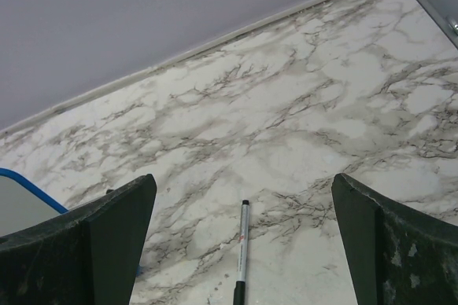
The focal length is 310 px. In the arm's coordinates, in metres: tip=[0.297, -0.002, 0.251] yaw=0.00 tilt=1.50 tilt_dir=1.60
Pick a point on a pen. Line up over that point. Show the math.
Pen: pixel (238, 300)
Spot straight below the gripper: (327, 280)
Gap right in the image ~ -0.101 m
Gap up in the image ~ -0.014 m
Image right, in the arm's axes = (cos(yaw), sin(yaw)) = (cos(0.00), sin(0.00)) = (1.000, 0.000)
Image up, in the arm's axes = (-sin(yaw), cos(yaw)) = (0.000, 1.000)
Move = gap right * image right + gap up * image up = -0.101 * (1.000, 0.000) + (-0.014) * (0.000, 1.000) = (-0.101, -0.014) m
Target = tip + move = (0.297, -0.002) + (-0.101, -0.014) = (0.196, -0.016) m
Distance to move = sqrt((-0.101)**2 + (-0.014)**2) = 0.102 m
Lined up to begin with (within 0.02 m)? 0.102 >= 0.02, so no
